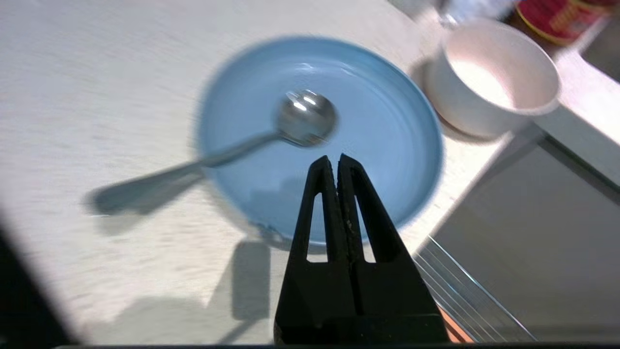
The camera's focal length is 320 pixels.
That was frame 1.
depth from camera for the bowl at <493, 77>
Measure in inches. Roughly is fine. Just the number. 13
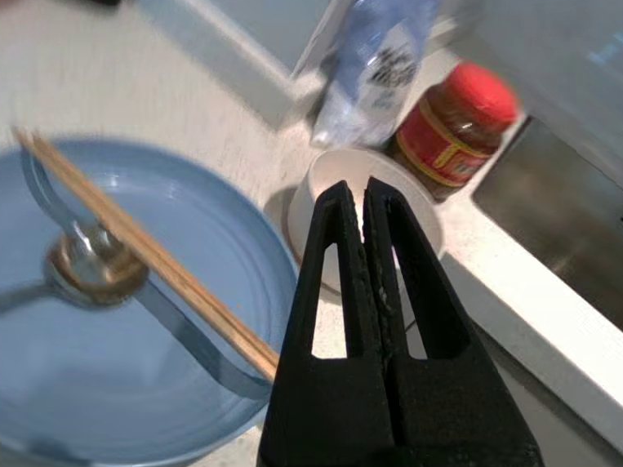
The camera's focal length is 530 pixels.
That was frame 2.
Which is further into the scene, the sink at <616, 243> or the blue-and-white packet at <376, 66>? sink
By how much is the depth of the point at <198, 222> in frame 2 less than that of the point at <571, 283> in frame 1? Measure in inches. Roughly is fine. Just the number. 8
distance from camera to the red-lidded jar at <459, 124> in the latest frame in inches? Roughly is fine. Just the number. 18
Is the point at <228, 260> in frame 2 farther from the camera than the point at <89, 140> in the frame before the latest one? yes
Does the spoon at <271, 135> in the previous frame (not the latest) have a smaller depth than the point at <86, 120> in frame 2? yes
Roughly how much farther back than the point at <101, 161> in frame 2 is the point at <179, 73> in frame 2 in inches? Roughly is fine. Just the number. 5
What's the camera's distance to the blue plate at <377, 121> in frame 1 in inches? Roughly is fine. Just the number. 11
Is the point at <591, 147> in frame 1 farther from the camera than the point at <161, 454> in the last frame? yes
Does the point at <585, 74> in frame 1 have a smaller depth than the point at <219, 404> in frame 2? no
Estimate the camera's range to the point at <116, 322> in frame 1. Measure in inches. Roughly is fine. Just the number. 8
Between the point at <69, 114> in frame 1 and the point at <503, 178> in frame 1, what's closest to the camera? point at <69, 114> in frame 1
